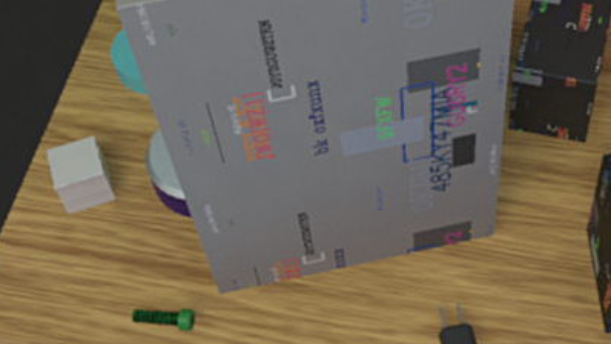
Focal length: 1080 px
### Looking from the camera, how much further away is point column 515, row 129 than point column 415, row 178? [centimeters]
It's 12.8 centimetres deeper.

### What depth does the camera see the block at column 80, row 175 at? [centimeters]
79.8 centimetres.

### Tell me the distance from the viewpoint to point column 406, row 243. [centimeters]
Roughly 76.2 centimetres.

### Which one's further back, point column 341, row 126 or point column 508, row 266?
The farther one is point column 508, row 266.

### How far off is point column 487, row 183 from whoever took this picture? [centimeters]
It's 71.7 centimetres away.

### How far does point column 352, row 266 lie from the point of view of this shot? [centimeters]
The depth is 77.4 centimetres.

